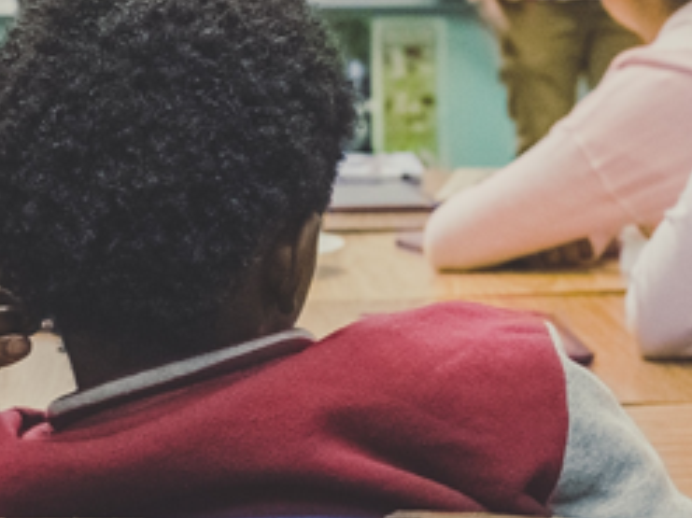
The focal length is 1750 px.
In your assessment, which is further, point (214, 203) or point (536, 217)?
point (536, 217)

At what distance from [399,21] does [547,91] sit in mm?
812

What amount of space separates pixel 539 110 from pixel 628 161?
2081 mm

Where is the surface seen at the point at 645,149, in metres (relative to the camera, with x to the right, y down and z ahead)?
(0.32, -0.12, 1.87)

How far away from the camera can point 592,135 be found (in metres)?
1.88

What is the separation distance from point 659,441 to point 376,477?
22.6 inches

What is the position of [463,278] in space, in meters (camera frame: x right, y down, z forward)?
(0.13, 0.02, 1.91)

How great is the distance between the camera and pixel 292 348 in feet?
2.67

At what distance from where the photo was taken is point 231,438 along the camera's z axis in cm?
76

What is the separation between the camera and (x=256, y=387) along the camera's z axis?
0.77 meters

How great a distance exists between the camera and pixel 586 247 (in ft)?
6.69

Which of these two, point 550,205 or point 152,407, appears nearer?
point 152,407

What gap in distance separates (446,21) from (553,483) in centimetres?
393

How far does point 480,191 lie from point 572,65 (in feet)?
6.97

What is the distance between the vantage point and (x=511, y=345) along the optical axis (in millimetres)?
805

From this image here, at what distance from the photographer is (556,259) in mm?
2021

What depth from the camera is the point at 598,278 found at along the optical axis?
1.95 metres

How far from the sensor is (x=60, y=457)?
0.76 metres

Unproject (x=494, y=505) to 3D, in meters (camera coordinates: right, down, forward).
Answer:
(0.07, 0.11, 0.79)

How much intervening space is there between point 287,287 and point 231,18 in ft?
0.44

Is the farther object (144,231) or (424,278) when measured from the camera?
(424,278)
